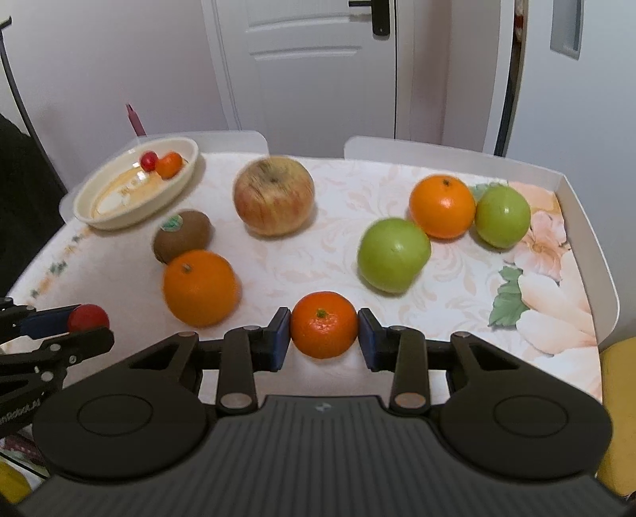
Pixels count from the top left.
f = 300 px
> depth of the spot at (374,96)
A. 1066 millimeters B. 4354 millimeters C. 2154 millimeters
A.
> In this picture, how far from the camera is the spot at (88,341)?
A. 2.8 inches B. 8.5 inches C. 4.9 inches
C.
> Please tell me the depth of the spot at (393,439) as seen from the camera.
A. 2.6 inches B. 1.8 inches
B.
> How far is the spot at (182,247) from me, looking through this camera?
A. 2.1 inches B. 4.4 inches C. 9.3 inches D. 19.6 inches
C.
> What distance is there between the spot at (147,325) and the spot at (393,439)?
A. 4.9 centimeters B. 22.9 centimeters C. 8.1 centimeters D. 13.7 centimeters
B.
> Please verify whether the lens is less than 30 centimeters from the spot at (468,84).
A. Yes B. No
B.
